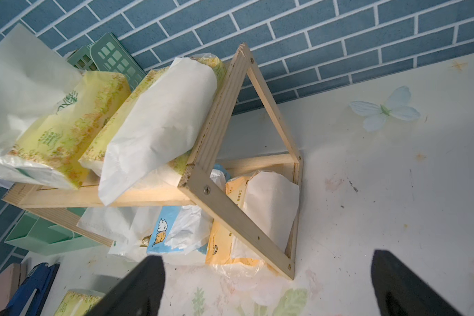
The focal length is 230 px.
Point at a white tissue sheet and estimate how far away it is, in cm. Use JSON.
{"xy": [157, 133], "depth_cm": 16.7}
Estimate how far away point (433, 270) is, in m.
0.264
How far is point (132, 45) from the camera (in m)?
0.550
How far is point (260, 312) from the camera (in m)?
0.309
